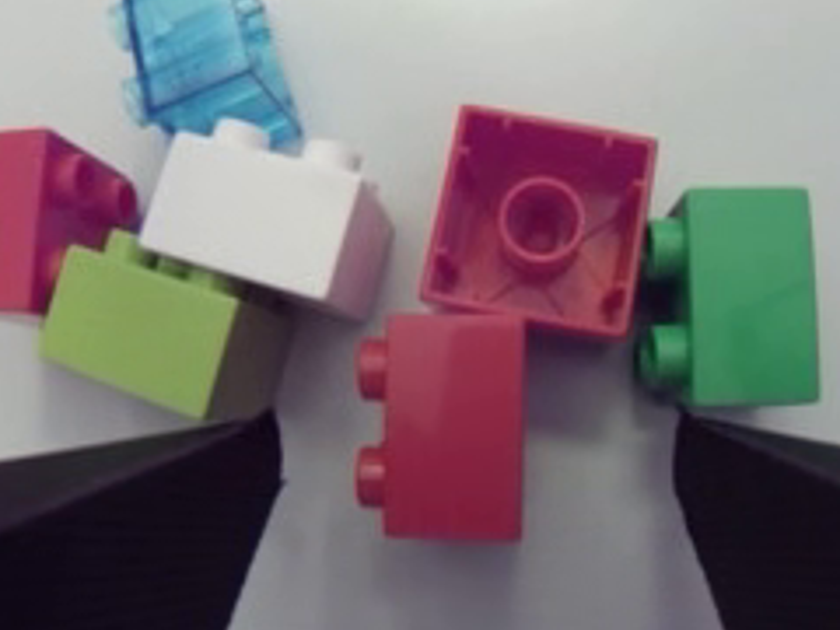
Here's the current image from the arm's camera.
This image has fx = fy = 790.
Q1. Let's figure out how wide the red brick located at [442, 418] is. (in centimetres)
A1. 1.9 cm

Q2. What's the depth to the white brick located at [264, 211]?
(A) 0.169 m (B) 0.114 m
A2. B

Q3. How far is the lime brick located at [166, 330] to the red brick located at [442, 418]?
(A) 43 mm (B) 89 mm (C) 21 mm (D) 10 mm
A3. A

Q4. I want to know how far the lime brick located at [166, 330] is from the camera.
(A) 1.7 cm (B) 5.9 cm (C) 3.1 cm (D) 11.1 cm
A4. D

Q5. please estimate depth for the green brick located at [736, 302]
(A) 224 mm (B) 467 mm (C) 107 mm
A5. C

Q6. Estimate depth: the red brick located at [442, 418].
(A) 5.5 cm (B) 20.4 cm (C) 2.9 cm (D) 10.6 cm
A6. D

